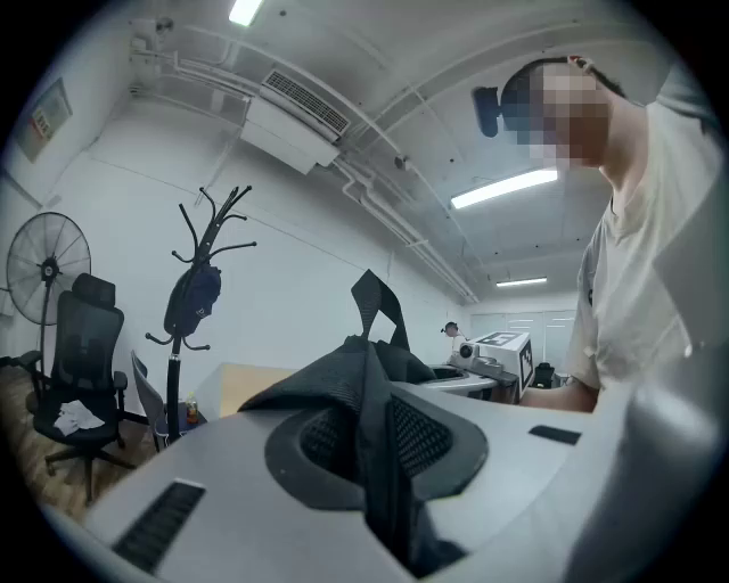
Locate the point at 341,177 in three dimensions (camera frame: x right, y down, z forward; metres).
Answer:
(-0.348, -1.618, 2.128)

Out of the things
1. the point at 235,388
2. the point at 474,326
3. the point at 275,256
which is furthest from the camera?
the point at 474,326

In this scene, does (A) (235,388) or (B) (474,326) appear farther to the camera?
(B) (474,326)

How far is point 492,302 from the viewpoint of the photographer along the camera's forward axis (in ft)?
14.872

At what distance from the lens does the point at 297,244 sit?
69.66 inches

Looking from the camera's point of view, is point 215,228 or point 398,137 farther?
point 398,137

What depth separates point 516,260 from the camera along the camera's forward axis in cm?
346.2

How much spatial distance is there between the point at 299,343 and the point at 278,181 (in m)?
1.810

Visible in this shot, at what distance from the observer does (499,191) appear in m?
1.359

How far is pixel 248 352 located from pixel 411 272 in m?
2.798

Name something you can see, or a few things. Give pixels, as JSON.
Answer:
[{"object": "small dark bag", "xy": [193, 300]}, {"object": "office chair", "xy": [81, 366]}, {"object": "fan", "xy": [44, 268]}]

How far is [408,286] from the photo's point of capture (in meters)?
3.062

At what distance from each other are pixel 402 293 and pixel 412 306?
1.273 ft

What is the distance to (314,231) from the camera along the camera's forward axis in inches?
75.41

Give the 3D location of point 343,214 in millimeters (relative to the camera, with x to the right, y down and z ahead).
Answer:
(-307, -1060, 2204)

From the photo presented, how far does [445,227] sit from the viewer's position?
3.239 meters

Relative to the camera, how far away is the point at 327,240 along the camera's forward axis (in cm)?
202.3

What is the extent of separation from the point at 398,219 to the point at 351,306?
130.1cm
